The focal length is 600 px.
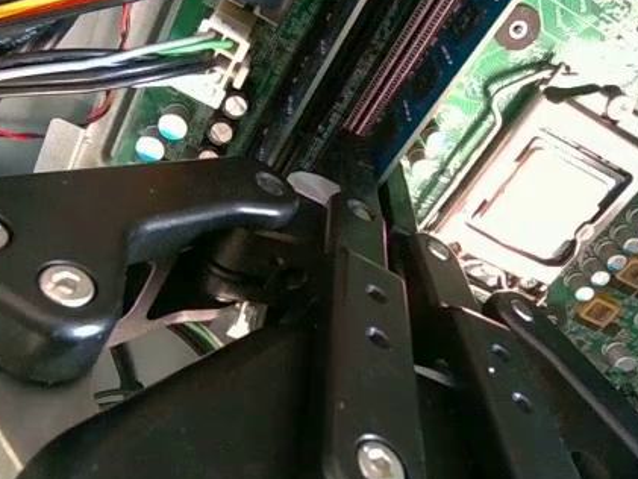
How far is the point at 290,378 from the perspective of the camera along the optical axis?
8.3cm

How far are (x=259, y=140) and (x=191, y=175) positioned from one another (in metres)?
0.056

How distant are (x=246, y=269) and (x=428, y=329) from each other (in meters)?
0.035

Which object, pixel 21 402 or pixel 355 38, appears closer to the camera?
pixel 21 402

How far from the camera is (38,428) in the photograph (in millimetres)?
68

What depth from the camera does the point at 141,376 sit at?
0.241 m

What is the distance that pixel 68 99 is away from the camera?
179mm

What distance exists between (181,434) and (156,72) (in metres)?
0.079

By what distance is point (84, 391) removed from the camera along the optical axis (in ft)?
0.243

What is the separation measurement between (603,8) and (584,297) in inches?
3.62

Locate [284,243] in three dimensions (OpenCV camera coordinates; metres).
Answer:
(-0.006, 0.001, 0.112)

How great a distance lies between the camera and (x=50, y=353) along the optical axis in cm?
6.9

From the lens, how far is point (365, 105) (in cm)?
16.1

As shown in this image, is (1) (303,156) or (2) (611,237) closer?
(1) (303,156)

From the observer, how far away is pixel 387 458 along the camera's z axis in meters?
0.070

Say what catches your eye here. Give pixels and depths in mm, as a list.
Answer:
- processor socket (544, 199): 179 mm

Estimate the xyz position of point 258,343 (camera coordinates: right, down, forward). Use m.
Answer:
(-0.009, 0.015, 0.087)

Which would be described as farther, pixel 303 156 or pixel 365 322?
pixel 303 156
